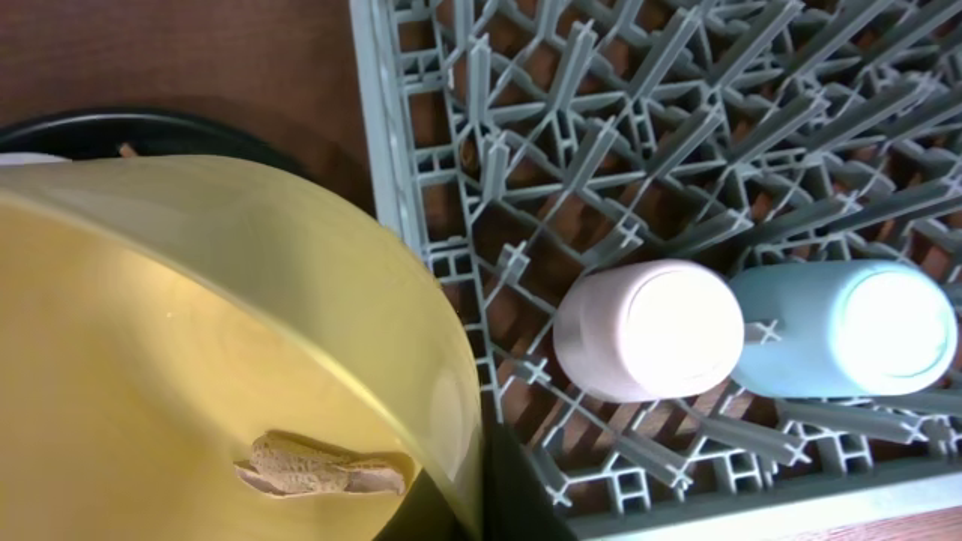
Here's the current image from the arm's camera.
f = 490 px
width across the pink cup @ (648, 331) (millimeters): 57
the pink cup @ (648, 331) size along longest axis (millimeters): 97
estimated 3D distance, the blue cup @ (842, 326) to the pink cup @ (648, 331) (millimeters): 85
